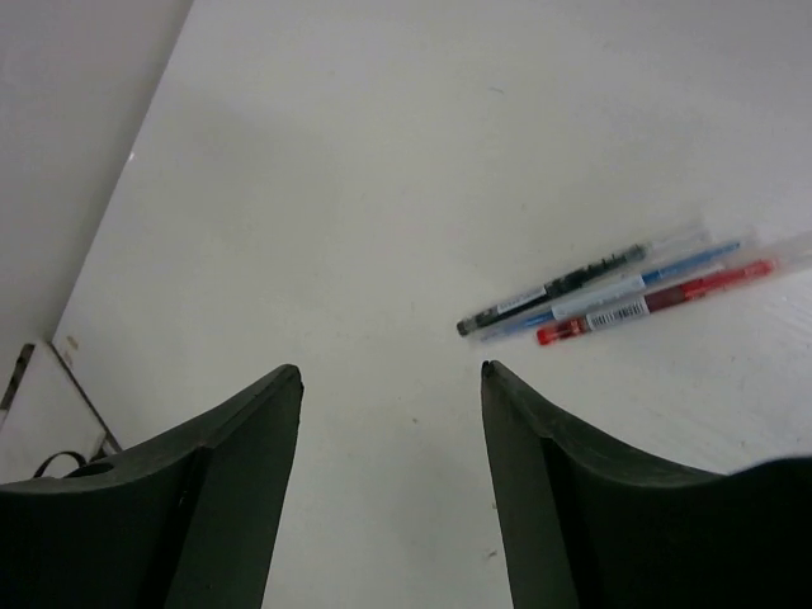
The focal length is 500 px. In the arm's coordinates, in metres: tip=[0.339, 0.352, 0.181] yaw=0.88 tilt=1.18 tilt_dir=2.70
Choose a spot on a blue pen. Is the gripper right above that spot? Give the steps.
Blue pen: at (632, 284)
Spot straight below the gripper: (543, 396)
Offset right in the image ≈ 0.053 m
Offset up in the image ≈ 0.054 m
Image right, in the arm's axes = (cos(yaw), sin(yaw)) = (cos(0.88), sin(0.88)) = (0.637, 0.771)
Image up, in the arm's axes = (-sin(yaw), cos(yaw)) = (-0.771, 0.637)
Move = offset right × image right + offset up × image up = 0.053 × (0.637, 0.771) + 0.054 × (-0.771, 0.637) = (-0.008, 0.075) m
Goal = tip + move = (0.339, 0.352) + (-0.008, 0.075) = (0.331, 0.427) m
Distance to move = √((-0.008)² + 0.075²) = 0.075 m
Lined up (within 0.02 m)? 0.075 ≥ 0.02, so no
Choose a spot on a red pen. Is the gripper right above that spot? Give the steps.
Red pen: at (698, 288)
Spot straight below the gripper: (543, 396)
Offset right in the image ≈ 0.081 m
Offset up in the image ≈ 0.048 m
Image right, in the arm's axes = (cos(yaw), sin(yaw)) = (cos(0.88), sin(0.88)) = (0.637, 0.771)
Image up, in the arm's axes = (-sin(yaw), cos(yaw)) = (-0.771, 0.637)
Move = offset right × image right + offset up × image up = 0.081 × (0.637, 0.771) + 0.048 × (-0.771, 0.637) = (0.015, 0.093) m
Goal = tip + move = (0.339, 0.352) + (0.015, 0.093) = (0.354, 0.445) m
Distance to move = √(0.015² + 0.093²) = 0.094 m
Lined up (within 0.02 m)? 0.094 ≥ 0.02, so no
